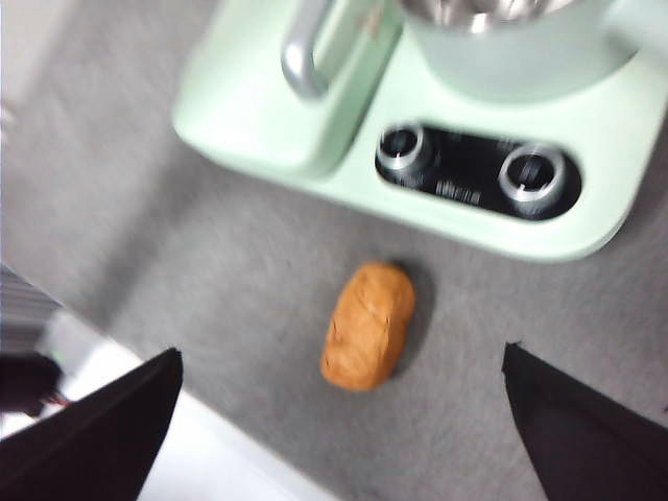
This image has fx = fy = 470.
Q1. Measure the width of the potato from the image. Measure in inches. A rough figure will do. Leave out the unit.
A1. 2

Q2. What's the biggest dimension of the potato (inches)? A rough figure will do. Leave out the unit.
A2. 4

